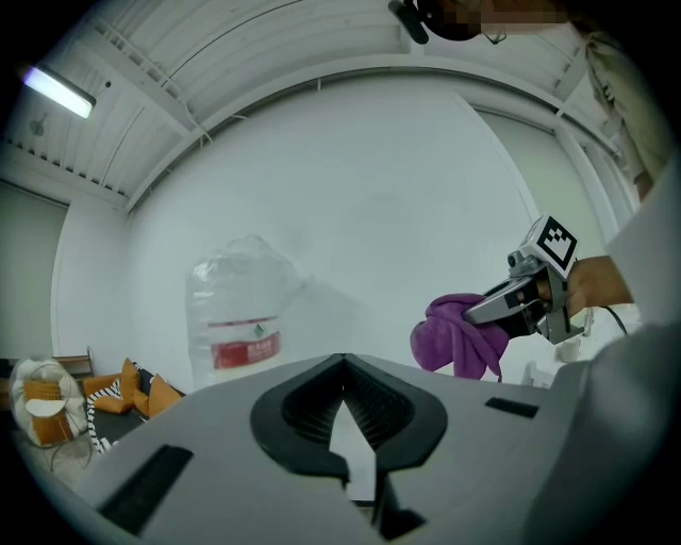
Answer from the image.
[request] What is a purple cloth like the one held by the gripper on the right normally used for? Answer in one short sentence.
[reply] It is normally used for wiping and cleaning surfaces.
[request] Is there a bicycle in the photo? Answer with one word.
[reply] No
[request] Compare the spot @ x=236, y=309 with the spot at pixel x=371, y=328: which one is closer to the camera?
[reply] spot @ x=236, y=309
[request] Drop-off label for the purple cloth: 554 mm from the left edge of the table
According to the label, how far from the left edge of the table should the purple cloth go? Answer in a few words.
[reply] 554 mm
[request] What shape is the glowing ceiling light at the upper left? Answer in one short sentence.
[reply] It is a long, narrow bar.
